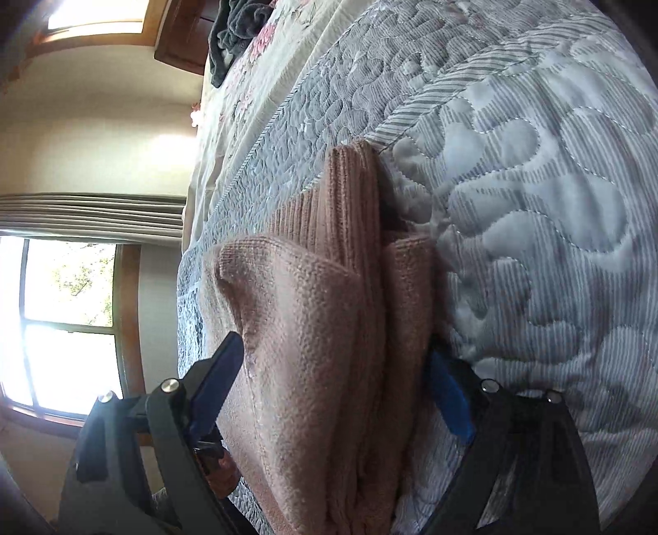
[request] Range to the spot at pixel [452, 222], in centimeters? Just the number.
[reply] 8.3
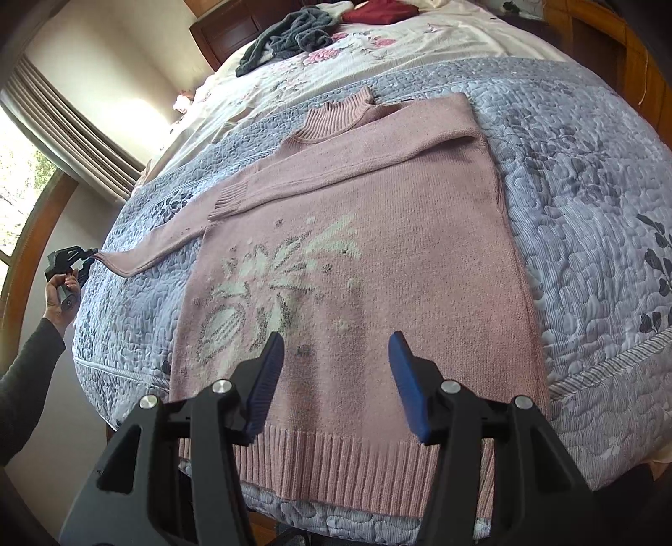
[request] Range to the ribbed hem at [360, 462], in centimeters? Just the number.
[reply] 17.6
